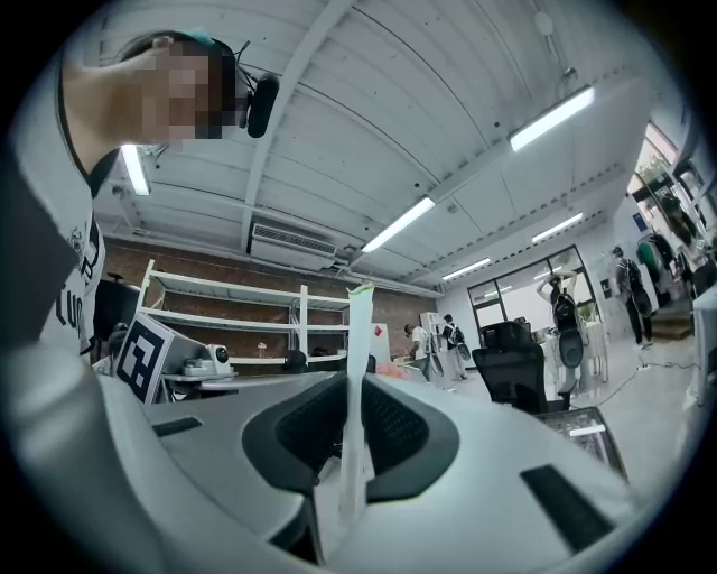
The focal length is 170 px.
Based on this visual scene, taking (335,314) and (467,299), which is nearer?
(335,314)

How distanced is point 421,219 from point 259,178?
2.10 meters

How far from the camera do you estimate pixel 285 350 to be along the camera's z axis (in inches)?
86.41

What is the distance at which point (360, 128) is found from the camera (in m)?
1.13

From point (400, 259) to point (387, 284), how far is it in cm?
58.3

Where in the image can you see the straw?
[359, 382]

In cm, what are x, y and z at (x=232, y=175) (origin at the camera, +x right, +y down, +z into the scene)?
(-130.0, -111.4, 131.2)

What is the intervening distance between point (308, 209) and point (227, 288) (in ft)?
4.36

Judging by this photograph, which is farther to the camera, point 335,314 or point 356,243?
point 335,314

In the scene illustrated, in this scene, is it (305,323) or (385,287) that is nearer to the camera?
(305,323)

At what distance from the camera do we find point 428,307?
4.72 metres

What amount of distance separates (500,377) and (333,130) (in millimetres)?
2175

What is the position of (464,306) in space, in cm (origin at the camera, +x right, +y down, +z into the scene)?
(291.2, 62.1, 425.7)

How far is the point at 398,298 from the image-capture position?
4.05 m

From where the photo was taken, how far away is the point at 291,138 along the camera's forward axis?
1.13 m

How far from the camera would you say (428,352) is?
8.469 feet

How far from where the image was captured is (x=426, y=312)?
4.56 meters

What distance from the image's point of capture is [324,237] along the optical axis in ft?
8.11
